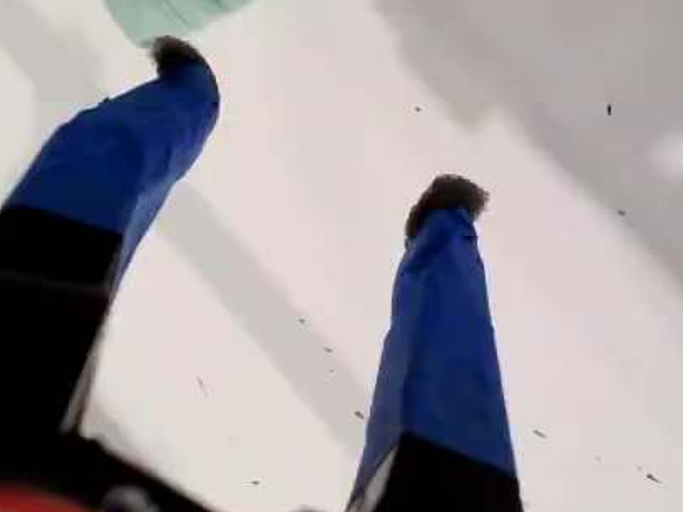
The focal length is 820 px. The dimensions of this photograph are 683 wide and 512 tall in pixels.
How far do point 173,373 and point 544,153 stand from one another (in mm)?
203

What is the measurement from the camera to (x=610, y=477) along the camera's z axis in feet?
0.824

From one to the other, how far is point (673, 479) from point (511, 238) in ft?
0.292

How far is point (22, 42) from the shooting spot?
286mm

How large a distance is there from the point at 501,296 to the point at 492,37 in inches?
3.03

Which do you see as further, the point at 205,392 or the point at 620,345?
the point at 205,392

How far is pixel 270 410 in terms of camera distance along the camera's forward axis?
0.327 metres

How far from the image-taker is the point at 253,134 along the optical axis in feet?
0.832

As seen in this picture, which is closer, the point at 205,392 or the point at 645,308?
the point at 645,308

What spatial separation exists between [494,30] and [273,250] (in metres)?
0.114

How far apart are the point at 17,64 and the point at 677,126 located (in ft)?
0.720

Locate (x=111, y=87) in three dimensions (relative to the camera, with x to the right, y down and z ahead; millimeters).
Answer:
(-74, -55, 275)

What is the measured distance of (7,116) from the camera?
312mm

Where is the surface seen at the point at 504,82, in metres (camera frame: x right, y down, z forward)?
(0.040, -0.043, 0.201)

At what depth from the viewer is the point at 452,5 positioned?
7.78 inches

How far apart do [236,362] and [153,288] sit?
43 millimetres

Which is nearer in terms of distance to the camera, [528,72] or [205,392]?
[528,72]

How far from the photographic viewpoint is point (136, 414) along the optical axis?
0.382 m

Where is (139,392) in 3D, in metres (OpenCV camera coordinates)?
(-0.088, 0.060, 0.370)

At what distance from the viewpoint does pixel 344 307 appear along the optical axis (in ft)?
0.898

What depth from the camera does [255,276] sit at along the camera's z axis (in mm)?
290
